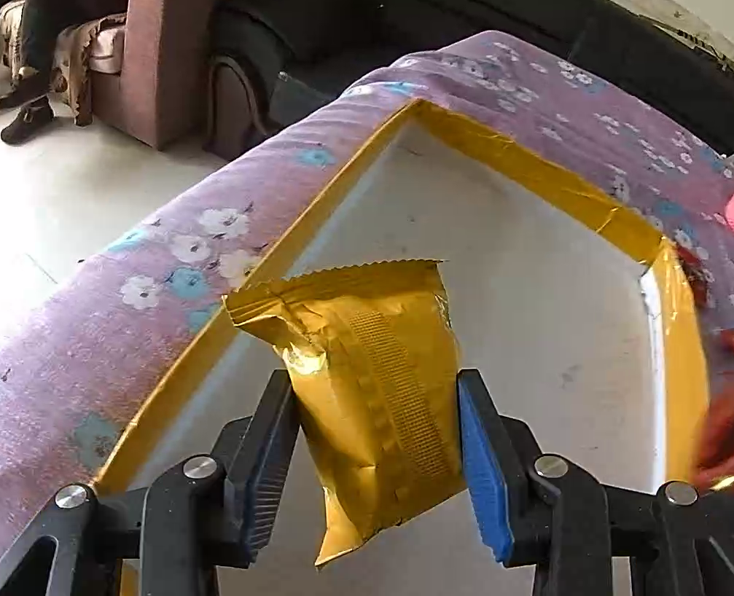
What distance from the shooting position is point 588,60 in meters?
1.200

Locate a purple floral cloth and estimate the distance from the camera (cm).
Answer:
(53, 341), 15.7 cm

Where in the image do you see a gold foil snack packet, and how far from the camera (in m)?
[367, 369], 0.106 m

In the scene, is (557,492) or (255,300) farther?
(255,300)

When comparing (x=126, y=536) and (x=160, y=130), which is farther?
(x=160, y=130)

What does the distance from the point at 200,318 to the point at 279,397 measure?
0.095 meters

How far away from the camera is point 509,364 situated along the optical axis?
0.719 feet

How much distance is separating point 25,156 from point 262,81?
906 millimetres

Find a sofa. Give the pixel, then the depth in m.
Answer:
(163, 18), 0.939 m

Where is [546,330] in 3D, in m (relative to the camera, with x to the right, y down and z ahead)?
(0.101, 0.019, 0.241)

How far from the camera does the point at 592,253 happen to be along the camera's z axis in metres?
0.294

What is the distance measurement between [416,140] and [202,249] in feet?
0.551

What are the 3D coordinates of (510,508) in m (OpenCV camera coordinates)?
(0.025, 0.037, 0.070)

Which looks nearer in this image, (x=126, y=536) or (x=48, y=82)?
(x=126, y=536)

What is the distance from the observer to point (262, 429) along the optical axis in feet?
0.302

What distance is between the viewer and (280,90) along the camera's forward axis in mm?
1122

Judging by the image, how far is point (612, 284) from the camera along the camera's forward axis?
28.4 cm

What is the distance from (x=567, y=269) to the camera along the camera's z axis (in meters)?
0.278

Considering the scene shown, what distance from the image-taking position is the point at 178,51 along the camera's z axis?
3.533 feet

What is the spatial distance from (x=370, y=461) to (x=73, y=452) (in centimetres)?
11.7
